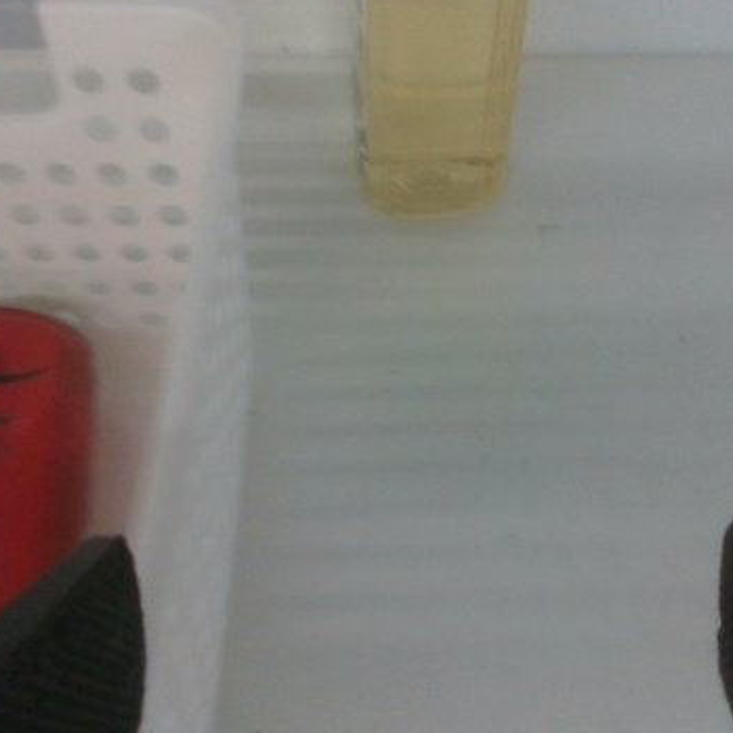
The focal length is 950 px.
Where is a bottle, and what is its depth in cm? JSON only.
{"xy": [442, 22], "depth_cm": 34.4}
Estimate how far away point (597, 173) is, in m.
0.440
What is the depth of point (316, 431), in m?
0.347
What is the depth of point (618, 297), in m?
0.389
